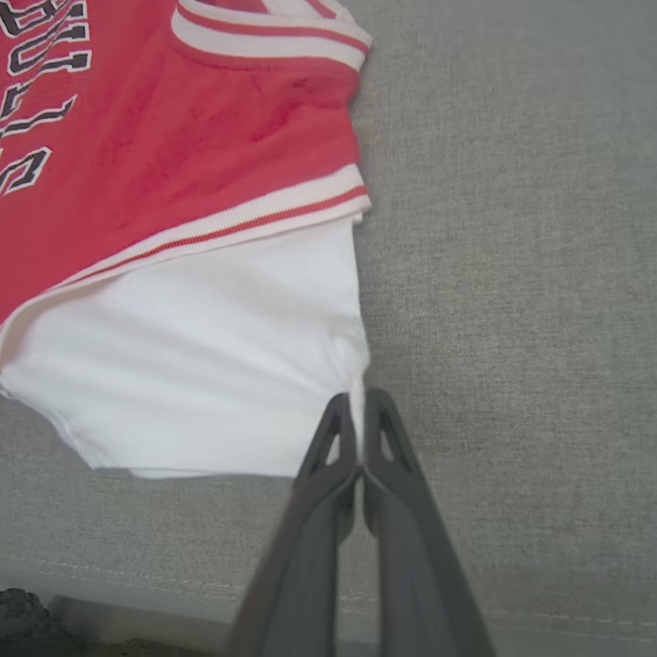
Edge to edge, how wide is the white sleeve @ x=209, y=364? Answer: Just about 0.077m.
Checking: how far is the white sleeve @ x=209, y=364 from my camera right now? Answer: It's roughly 0.149m from the lens.
